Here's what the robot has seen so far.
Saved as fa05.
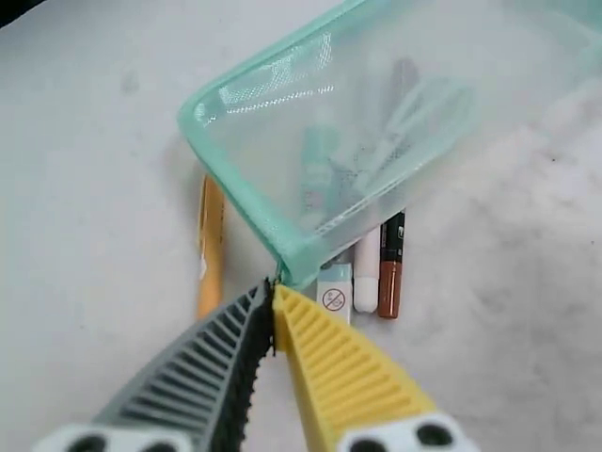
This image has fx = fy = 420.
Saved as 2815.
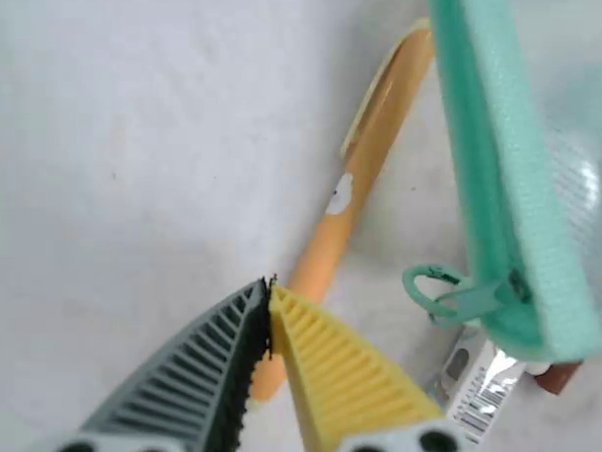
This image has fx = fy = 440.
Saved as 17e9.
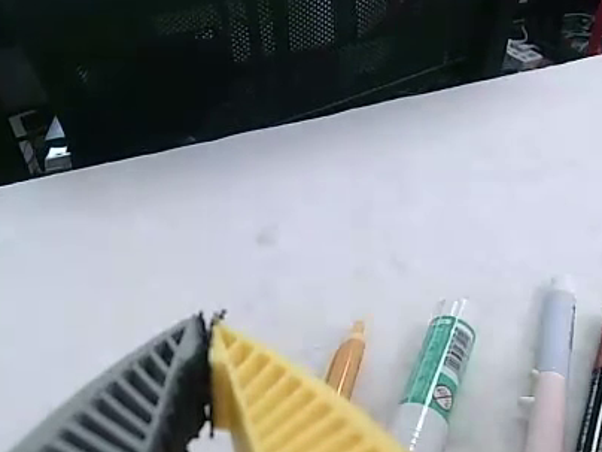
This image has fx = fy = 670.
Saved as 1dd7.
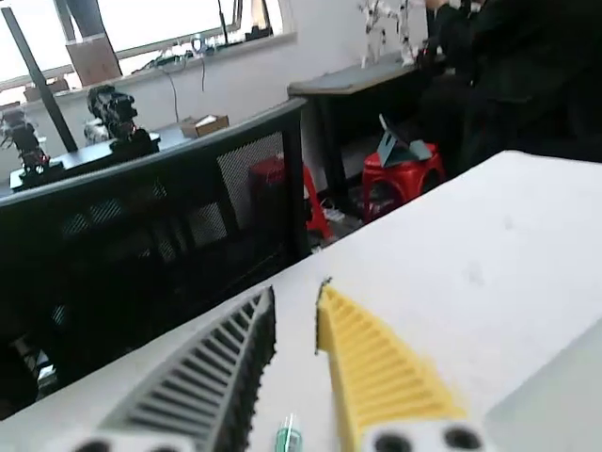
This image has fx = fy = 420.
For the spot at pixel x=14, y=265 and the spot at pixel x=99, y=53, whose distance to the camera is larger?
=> spot at pixel x=99, y=53
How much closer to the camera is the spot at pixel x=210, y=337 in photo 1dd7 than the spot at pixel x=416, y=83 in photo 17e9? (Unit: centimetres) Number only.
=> 52.9
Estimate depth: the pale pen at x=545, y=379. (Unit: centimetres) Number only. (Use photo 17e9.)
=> 26.5
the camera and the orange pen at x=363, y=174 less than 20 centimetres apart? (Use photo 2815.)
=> Yes.
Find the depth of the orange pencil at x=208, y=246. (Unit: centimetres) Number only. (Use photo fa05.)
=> 21.2
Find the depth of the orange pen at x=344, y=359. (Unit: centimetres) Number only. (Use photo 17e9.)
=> 28.1
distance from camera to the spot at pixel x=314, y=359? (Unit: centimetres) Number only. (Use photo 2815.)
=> 10.3
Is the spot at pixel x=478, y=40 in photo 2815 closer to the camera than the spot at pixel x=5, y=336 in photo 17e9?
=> Yes.
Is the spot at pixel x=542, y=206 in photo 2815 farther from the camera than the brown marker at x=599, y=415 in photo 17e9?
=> No.
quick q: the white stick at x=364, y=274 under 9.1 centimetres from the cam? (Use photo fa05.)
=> No.
